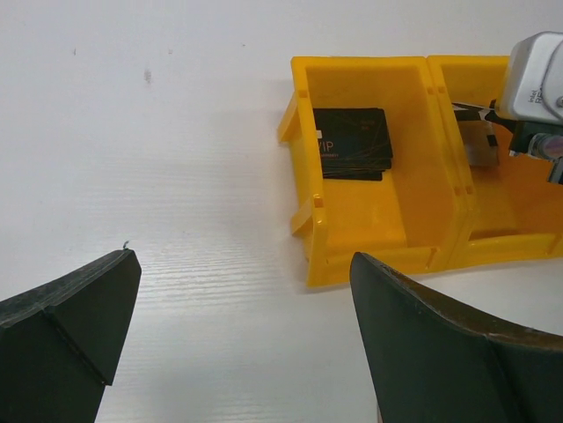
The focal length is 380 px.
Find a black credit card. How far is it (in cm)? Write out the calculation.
Location: (352, 141)
Edge pixels: (352, 109), (353, 179)
Span in the image = sqrt((353 - 352)^2 + (179 - 109)^2) = 70 px
True span: about 7.0 cm
Depth = focal length * true span / span in the image = 380 * 7.0 / 70 = 38.0 cm
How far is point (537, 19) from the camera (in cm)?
46.2
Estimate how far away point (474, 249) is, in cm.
31.6
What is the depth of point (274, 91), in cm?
38.3
